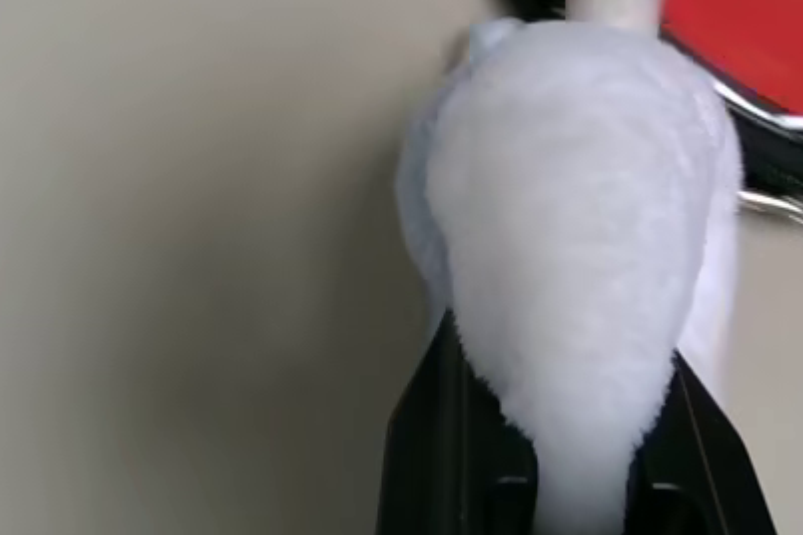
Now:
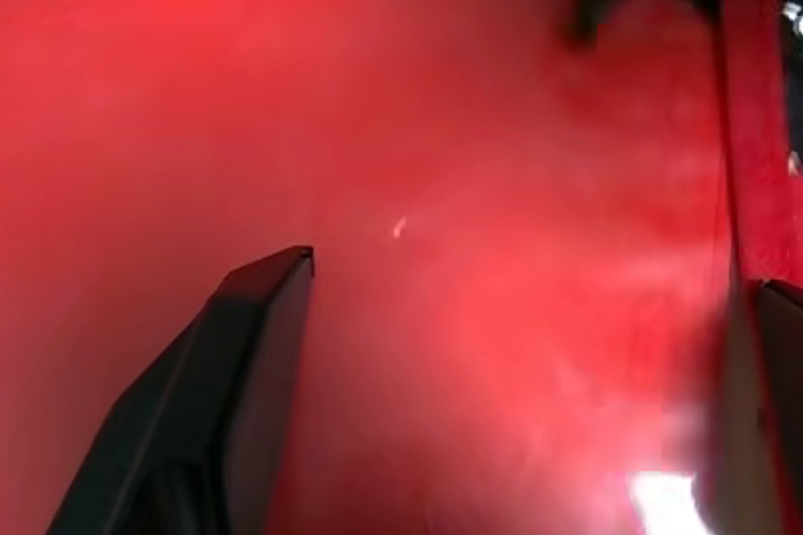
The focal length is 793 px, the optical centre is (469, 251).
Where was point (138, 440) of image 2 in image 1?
on the gripper
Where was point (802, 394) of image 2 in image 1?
on the gripper
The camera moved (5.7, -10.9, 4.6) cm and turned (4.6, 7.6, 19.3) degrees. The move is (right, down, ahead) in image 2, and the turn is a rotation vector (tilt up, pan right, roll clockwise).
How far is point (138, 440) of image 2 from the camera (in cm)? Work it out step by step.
Match in image 1: it moves with the camera, so can't triangulate
Depth by eye ≈ 8.0 cm
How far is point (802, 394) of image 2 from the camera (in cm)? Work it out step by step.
Match in image 1: it moves with the camera, so can't triangulate
Depth by eye ≈ 11.2 cm
